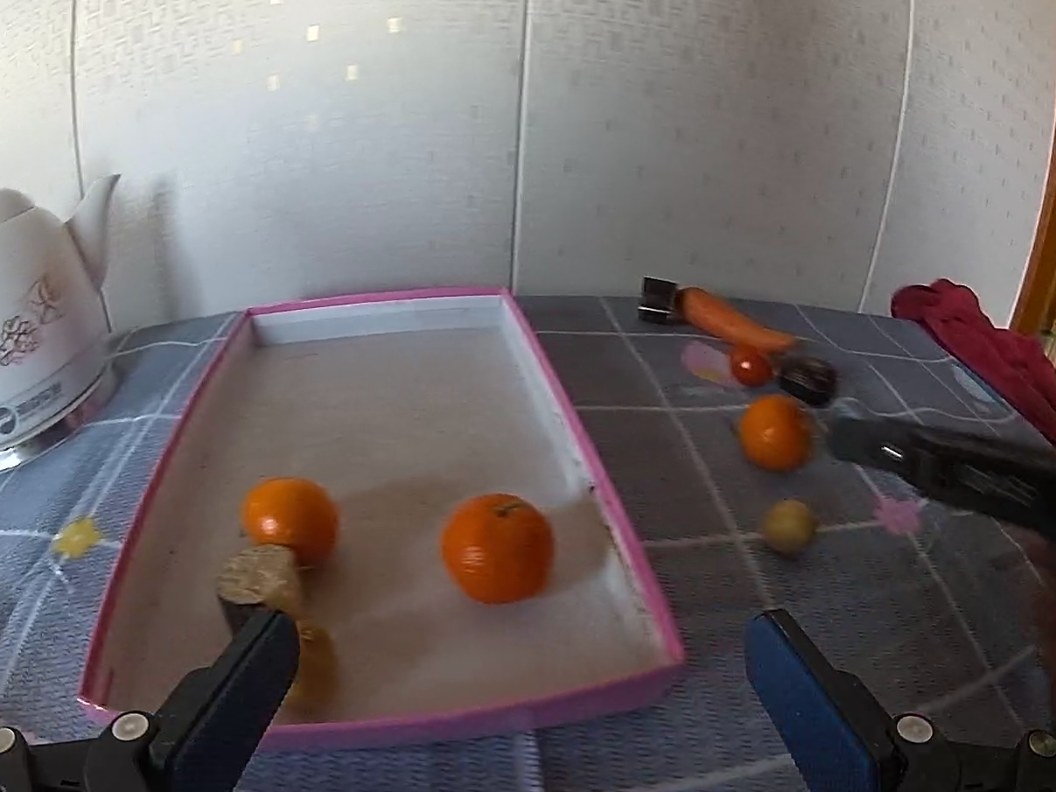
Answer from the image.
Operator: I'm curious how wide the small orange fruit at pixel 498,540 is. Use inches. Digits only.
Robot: 1.5
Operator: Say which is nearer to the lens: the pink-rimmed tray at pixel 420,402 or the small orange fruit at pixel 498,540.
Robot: small orange fruit
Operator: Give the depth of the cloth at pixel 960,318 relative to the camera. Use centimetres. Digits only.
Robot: 44.1
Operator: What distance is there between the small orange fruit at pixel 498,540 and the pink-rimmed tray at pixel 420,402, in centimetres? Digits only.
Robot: 14.4
